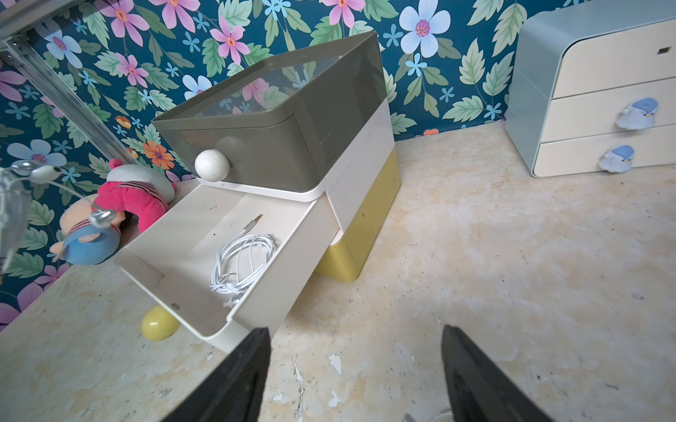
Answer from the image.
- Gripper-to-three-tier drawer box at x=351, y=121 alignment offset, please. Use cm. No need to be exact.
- 0 centimeters right and 5 centimeters up
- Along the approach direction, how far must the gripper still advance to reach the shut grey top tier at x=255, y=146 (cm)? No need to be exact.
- 13 centimeters
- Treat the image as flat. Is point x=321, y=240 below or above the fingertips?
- above
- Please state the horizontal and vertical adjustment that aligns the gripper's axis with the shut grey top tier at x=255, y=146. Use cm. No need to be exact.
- 8 centimeters left and 4 centimeters up
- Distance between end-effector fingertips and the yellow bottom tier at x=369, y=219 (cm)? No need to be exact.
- 22 centimeters
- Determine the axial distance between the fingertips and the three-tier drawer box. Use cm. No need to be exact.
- 20 centimeters
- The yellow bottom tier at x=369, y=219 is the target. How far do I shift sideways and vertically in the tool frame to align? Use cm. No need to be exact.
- 2 centimeters right and 7 centimeters down
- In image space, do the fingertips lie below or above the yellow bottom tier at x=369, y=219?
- below
